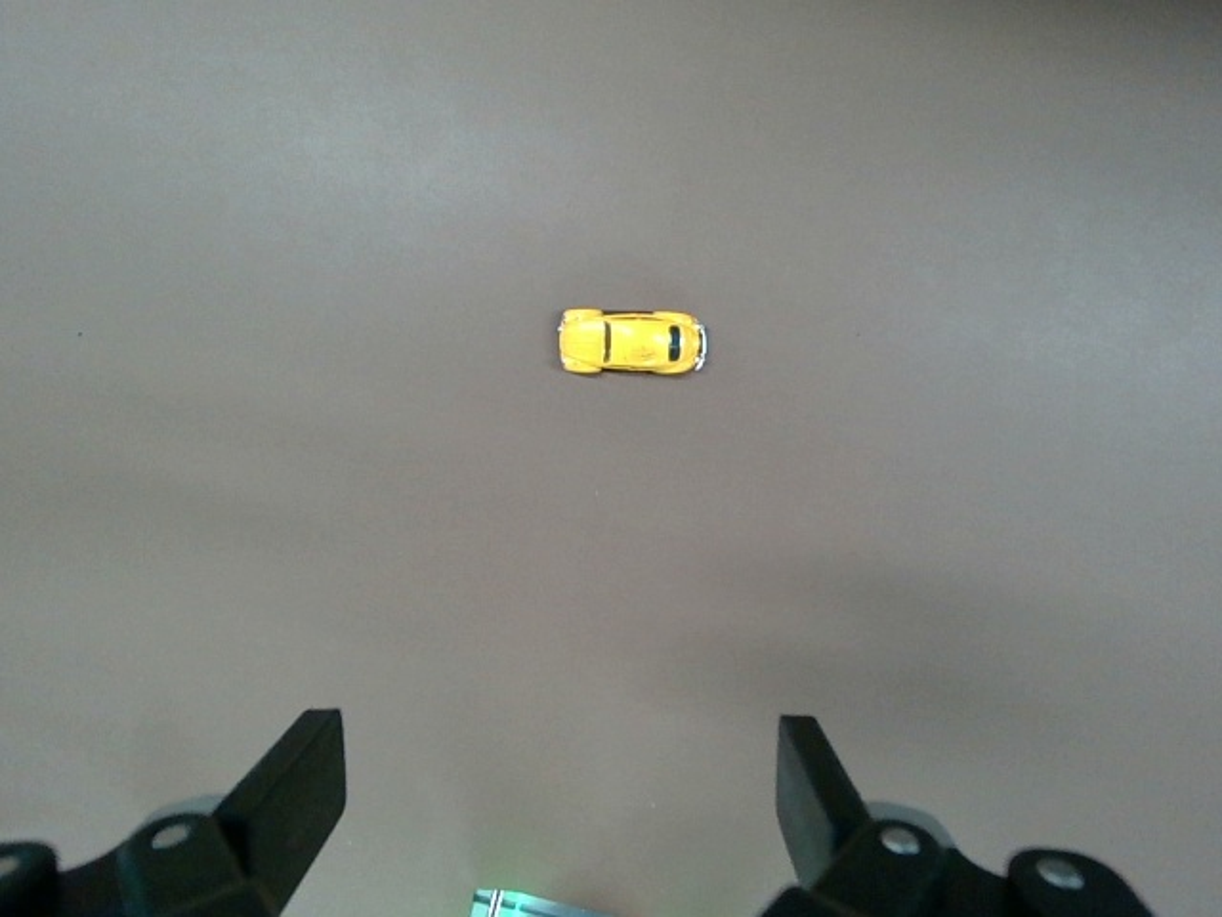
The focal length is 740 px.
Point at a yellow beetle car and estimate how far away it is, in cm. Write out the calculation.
Location: (634, 342)
Opposite edges: (560, 341), (705, 341)
Size in the image = 705 - 560 = 145 px
Real size ≈ 10.8 cm
Distance from the camera = focal length * real size / size in the image = 740 * 10.8 / 145 = 55.1 cm
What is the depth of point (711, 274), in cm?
56.6
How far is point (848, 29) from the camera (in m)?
0.53
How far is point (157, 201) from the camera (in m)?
0.58
